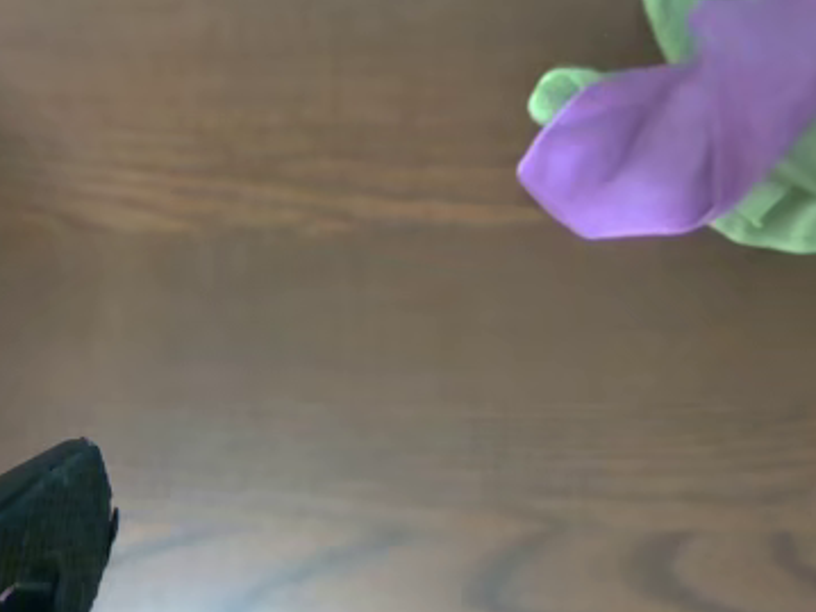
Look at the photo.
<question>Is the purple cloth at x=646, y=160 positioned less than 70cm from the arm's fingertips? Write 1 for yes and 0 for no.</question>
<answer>1</answer>
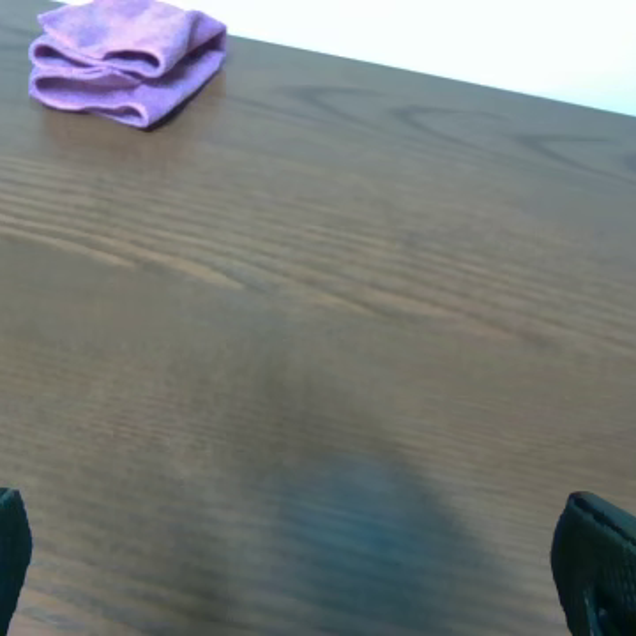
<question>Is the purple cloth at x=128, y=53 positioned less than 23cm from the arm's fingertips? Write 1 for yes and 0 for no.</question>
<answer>0</answer>
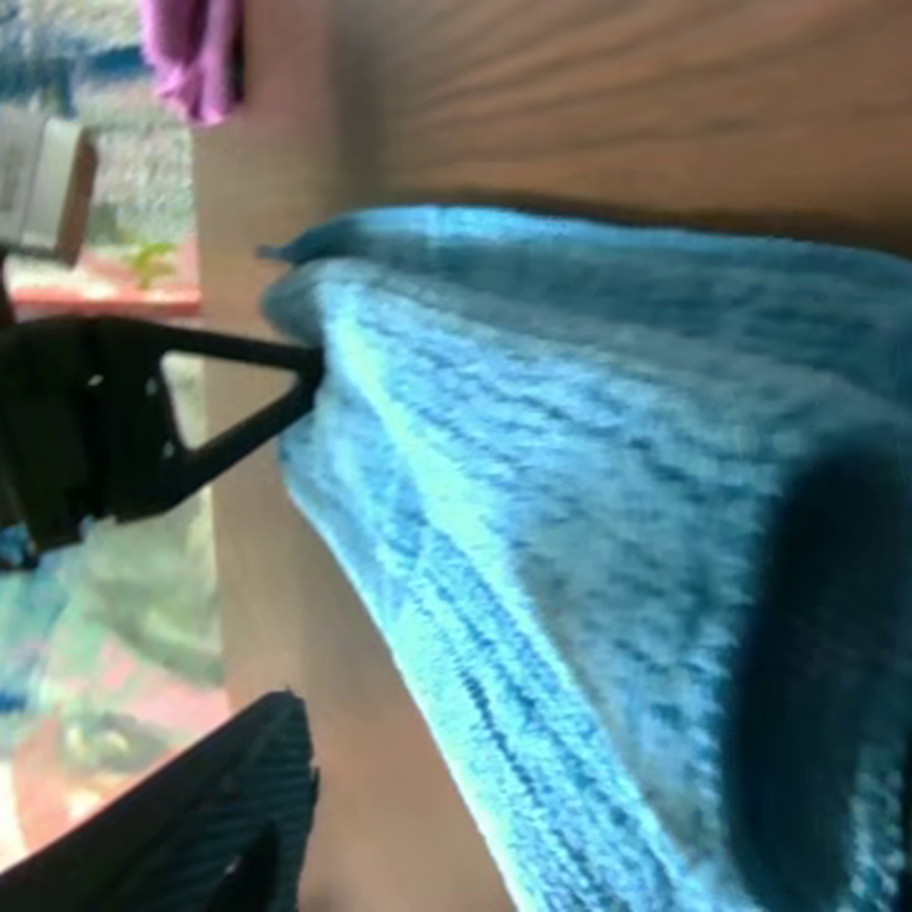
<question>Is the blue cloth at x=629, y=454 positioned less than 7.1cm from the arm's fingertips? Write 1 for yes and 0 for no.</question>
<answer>1</answer>
